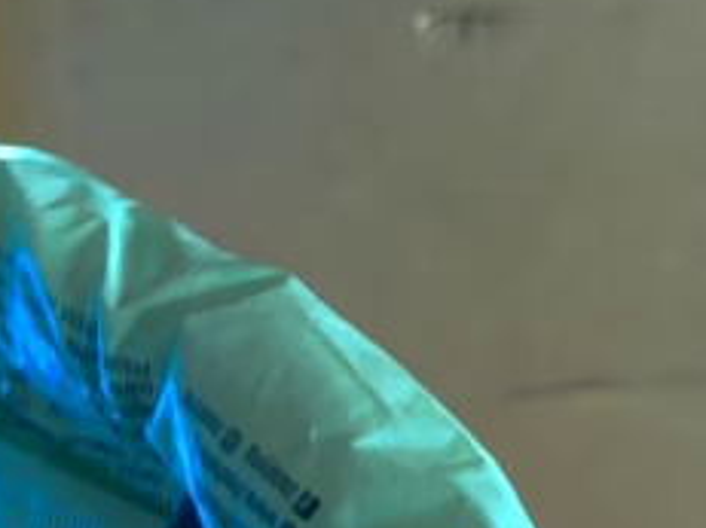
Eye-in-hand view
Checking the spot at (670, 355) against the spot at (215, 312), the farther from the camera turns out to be the spot at (670, 355).
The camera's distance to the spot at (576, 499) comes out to 28 cm.
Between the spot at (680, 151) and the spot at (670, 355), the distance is 5 cm.
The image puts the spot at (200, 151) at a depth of 24 cm.
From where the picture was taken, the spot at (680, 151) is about 23 cm away.
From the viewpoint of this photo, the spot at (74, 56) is 23 cm away.
